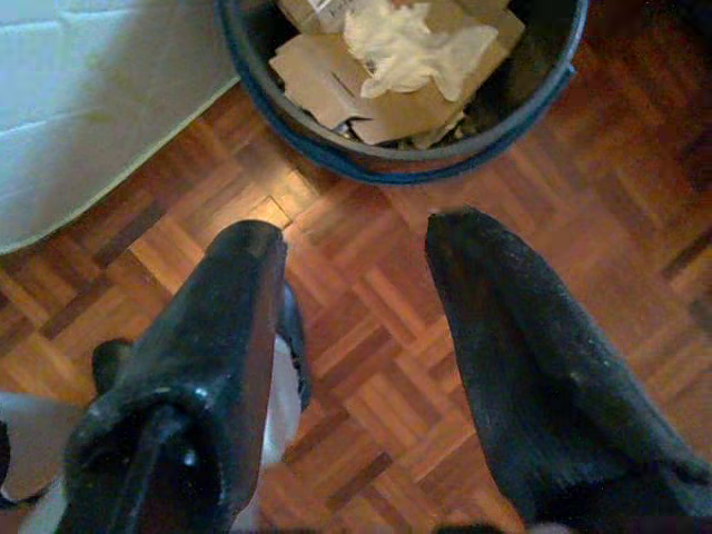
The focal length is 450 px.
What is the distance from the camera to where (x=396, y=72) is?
44.0cm

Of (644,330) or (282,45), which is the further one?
(644,330)

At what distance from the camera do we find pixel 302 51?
410 millimetres

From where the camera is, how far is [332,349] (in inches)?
24.86

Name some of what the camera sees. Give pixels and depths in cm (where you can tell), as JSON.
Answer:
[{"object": "crumpled white paper", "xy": [412, 45], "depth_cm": 43.5}, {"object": "dark round bin", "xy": [334, 157]}]

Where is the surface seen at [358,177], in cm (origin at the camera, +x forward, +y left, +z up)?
(42.8, -0.4, 8.1)

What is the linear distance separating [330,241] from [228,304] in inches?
21.97

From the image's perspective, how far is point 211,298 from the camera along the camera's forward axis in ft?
0.212

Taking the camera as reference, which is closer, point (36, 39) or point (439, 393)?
point (36, 39)

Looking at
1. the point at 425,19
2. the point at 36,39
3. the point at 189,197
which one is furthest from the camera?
the point at 189,197

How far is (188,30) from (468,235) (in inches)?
17.30

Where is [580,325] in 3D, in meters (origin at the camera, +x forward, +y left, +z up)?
(0.060, -0.031, -0.009)

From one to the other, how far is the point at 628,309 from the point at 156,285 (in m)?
0.681

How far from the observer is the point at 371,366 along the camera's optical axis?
636 millimetres

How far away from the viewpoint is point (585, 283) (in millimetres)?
652

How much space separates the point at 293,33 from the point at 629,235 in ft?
1.787

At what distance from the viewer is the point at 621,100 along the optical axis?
63.2 centimetres

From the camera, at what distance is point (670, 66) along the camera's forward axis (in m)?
0.638
